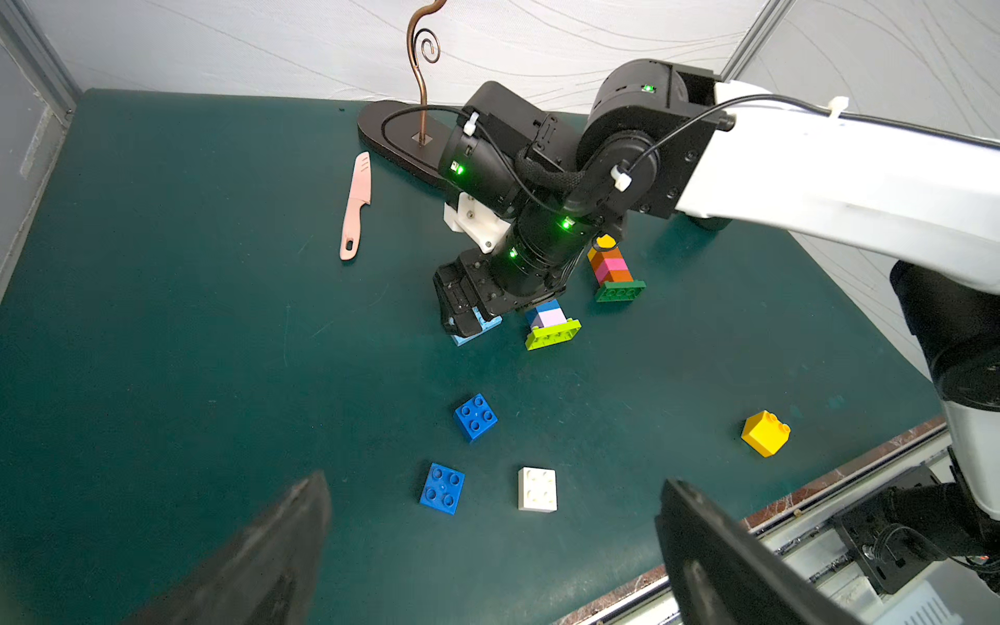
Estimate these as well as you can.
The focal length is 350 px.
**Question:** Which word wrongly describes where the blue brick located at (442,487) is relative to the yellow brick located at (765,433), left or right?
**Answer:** right

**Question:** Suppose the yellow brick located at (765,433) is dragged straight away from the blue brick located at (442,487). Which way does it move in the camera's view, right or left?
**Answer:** right

